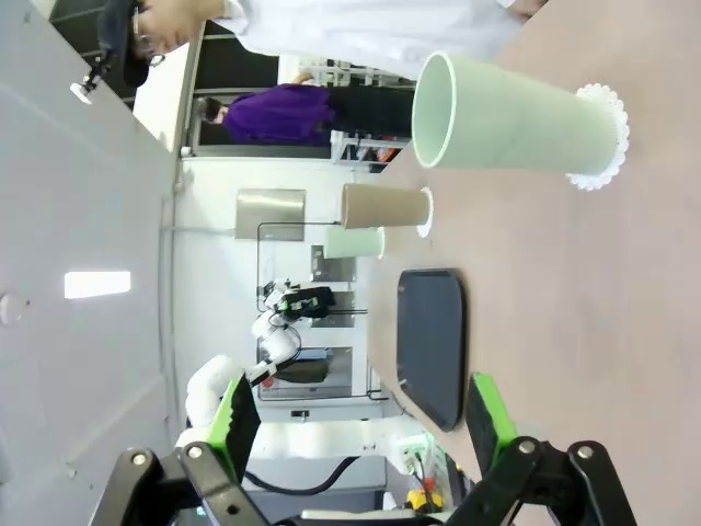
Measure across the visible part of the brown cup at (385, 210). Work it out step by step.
Physical size ≈ 7.1 cm
Edge pixels: (385, 187), (385, 226)
Apparent size = 226 − 187 = 39 px
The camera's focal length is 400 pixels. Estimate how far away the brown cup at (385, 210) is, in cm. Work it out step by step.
Distance = focal length × physical size ÷ apparent size = 400 × 7.1 ÷ 39 = 72.8 cm
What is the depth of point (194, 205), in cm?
448.5
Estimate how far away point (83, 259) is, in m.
2.395
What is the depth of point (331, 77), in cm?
300.9
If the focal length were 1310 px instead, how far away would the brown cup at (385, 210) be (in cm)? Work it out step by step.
Distance = focal length × physical size ÷ apparent size = 1310 × 7.1 ÷ 39 = 238.5 cm
